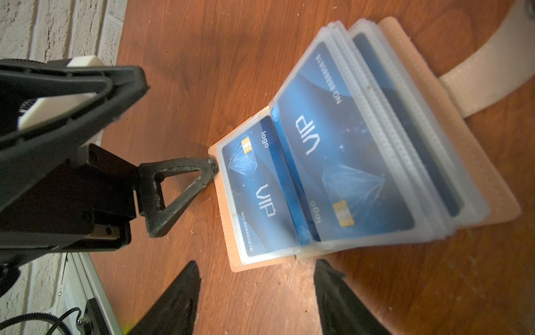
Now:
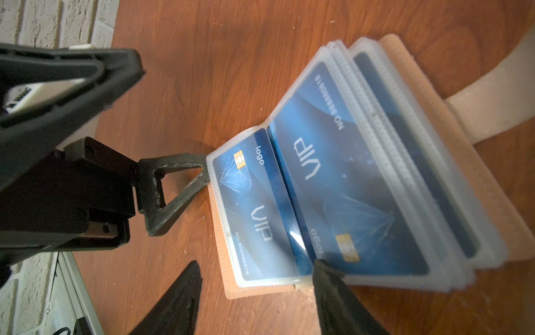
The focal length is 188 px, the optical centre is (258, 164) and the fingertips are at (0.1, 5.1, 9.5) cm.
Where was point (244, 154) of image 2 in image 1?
[250, 140]
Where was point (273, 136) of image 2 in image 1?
[277, 117]
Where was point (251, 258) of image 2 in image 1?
[255, 235]
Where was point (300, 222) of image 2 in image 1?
[300, 195]
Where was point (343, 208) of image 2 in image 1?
[340, 177]
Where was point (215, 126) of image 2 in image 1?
[222, 112]
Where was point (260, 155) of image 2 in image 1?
[265, 139]
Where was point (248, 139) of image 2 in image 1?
[254, 126]
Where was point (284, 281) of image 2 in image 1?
[285, 252]
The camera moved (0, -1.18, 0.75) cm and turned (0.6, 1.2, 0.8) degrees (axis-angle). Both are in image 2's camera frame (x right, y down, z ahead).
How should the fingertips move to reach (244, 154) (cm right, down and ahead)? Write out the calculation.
Match in image 1: (250, 140)
Lens distortion: small, but non-square pixels can throw off triangulation
Depth by eye ≈ 12.4 cm
Right of the camera = (x - centre x) · depth / focal length = (244 - 258) · 12.4 / 188 = -0.9 cm
Down from the camera = (y - centre y) · depth / focal length = (154 - 164) · 12.4 / 188 = -0.7 cm
From the fingertips = (right, down, depth) - fingertips = (-0.9, -0.7, 12.4) - (0.1, 5.1, 9.5) = (-1.0, -5.8, 2.9) cm
Is that point where the fingertips would close? no
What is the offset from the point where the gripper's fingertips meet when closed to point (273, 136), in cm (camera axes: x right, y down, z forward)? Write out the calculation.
Match in image 1: (277, 117)
Lens distortion: small, but non-square pixels can throw off triangulation
Depth by eye ≈ 11.7 cm
Right of the camera ≈ 1.0 cm
Down from the camera ≈ -1.6 cm
From the fingertips = (right, down, depth) - fingertips = (1.0, -1.6, 11.7) - (0.1, 5.1, 9.5) = (0.9, -6.7, 2.2) cm
Is that point where the fingertips would close? no
